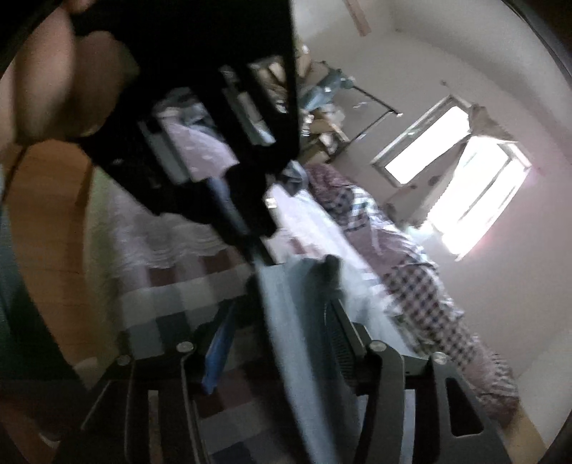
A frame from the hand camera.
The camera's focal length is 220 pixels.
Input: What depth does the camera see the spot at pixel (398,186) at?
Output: Around 55.8 inches.
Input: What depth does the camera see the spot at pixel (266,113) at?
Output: Around 3.0 inches.
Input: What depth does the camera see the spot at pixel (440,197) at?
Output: Around 46.2 inches.
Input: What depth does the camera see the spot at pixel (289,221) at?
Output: Around 10.3 inches.
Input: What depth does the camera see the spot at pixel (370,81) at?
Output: Around 58.9 inches.
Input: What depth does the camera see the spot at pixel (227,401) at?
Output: Around 4.3 inches.
